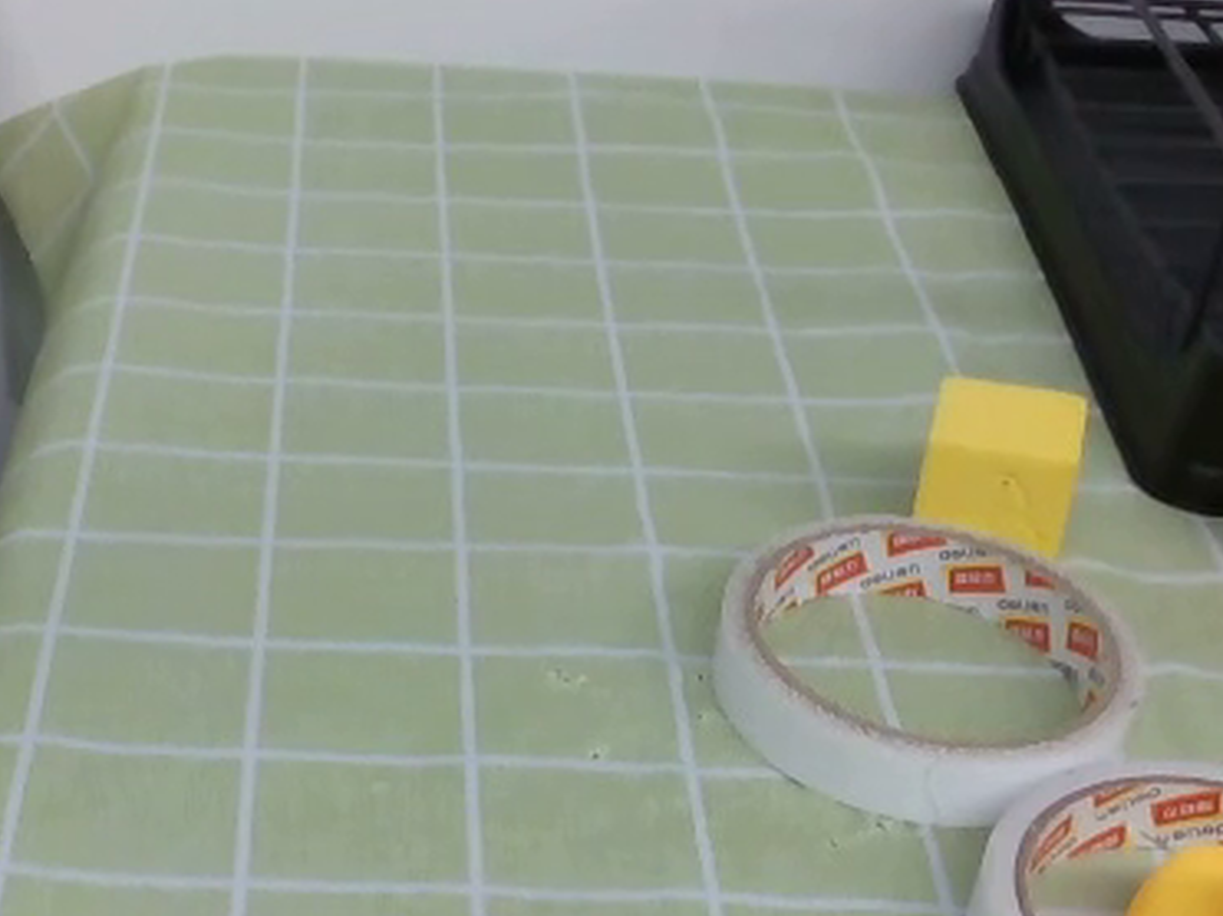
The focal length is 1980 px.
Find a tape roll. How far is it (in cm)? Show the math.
Pixel: (888, 772)
Edges: (717, 636), (1136, 710)
Span in pixels = √((1136 − 717)² + (710 − 636)²) = 425 px
Real span ≈ 8.9 cm
Depth = focal length × real span ÷ span in pixels = 1980 × 8.9 ÷ 425 = 41.5 cm
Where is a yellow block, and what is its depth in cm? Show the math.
Pixel: (1007, 443)
Edges: (926, 446), (1075, 478)
Span in pixels = √((1075 − 926)² + (478 − 446)²) = 152 px
Real span ≈ 3.4 cm
Depth = focal length × real span ÷ span in pixels = 1980 × 3.4 ÷ 152 = 44.3 cm
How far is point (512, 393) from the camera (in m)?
0.556
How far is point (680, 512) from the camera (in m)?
0.513
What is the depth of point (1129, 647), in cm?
44.4
